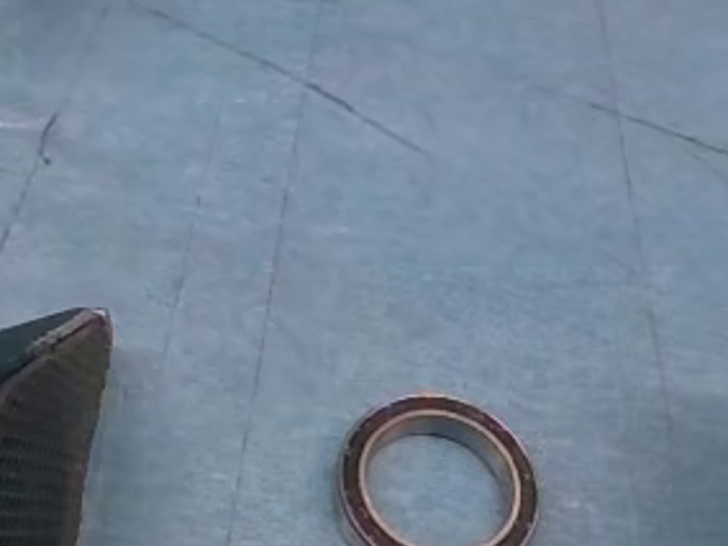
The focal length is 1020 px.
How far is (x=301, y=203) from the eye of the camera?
5.56 inches

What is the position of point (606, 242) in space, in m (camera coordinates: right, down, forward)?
(0.035, -0.004, 0.147)

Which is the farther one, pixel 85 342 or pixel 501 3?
pixel 501 3

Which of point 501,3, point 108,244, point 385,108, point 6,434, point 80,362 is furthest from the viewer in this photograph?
point 501,3

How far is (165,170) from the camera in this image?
0.14 meters

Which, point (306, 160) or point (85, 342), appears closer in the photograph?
point (85, 342)

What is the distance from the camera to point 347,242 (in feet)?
0.45

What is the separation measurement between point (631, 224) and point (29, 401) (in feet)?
0.31

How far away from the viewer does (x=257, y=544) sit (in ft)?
0.35

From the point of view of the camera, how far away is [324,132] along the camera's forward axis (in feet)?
0.50

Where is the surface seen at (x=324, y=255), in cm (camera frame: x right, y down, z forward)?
(-0.5, -0.2, 13.6)

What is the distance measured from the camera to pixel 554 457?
122mm

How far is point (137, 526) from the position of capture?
4.19 inches

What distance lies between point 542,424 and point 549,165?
1.86 inches

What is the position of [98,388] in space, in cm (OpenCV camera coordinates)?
(-2.9, 1.3, 11.0)

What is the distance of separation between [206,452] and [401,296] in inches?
1.36

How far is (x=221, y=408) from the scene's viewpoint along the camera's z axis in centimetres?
11.8

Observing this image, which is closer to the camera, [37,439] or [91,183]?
[37,439]

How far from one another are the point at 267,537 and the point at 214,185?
0.05m

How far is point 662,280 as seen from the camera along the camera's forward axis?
0.14 m

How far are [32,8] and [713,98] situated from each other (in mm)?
115

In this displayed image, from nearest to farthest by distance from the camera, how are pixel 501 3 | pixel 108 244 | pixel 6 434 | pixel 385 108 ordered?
1. pixel 6 434
2. pixel 108 244
3. pixel 385 108
4. pixel 501 3
